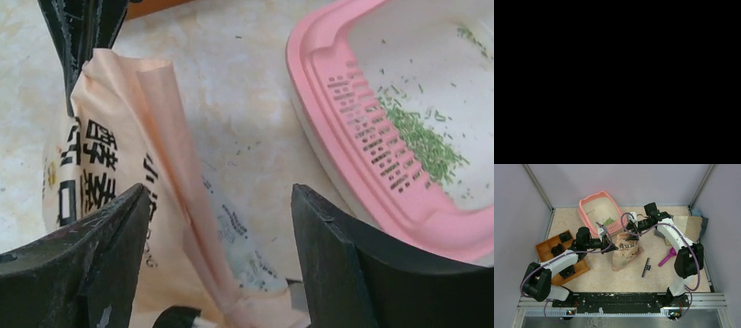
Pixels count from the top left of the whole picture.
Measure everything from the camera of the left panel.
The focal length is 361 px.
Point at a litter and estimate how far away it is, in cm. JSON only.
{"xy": [421, 141], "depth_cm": 41.7}
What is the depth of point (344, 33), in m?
0.352
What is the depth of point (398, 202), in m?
0.301
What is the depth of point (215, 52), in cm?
43.4
